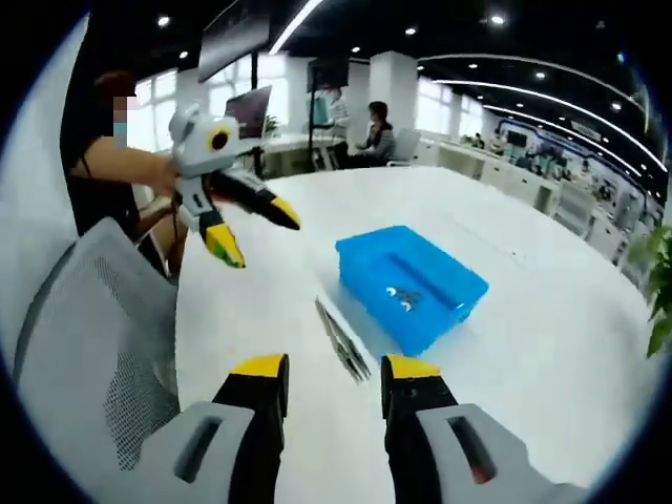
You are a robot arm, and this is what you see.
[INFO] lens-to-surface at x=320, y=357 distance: 0.205 m
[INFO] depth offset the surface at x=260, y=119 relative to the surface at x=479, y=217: 0.194 m
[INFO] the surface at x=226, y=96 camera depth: 2.983 m
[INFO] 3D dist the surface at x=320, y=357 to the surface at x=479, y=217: 0.543 m
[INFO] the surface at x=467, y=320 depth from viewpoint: 0.237 m
